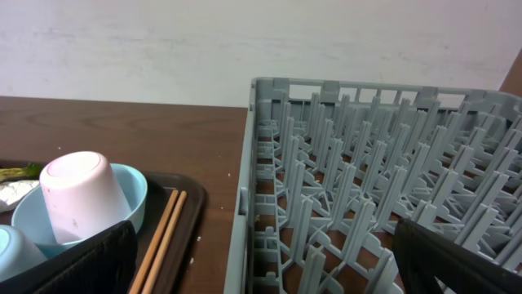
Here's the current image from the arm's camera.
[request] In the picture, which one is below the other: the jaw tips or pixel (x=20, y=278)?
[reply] pixel (x=20, y=278)
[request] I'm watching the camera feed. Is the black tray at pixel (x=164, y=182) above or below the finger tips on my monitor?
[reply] above
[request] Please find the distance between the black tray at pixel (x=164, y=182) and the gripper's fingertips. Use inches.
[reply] 11.9
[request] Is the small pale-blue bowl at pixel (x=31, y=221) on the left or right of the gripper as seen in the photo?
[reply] left
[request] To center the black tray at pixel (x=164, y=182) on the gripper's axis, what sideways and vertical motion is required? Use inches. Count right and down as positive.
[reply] [-5.2, 5.0]
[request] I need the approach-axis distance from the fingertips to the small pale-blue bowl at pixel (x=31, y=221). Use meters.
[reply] 0.128
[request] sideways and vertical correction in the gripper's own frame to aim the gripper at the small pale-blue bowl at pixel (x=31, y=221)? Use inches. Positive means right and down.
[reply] [-8.8, 4.0]
